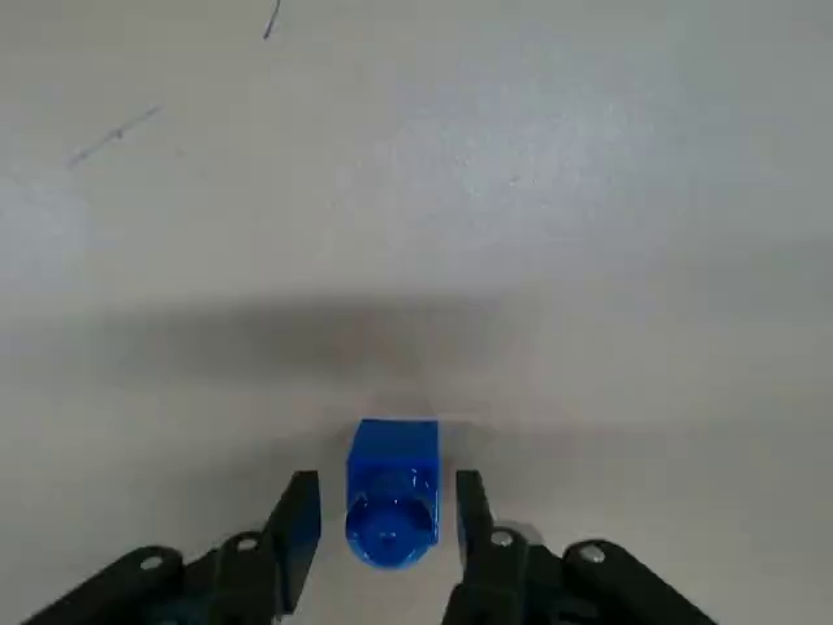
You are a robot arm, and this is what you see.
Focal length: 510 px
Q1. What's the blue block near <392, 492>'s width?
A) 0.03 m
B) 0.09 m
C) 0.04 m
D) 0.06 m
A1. A)

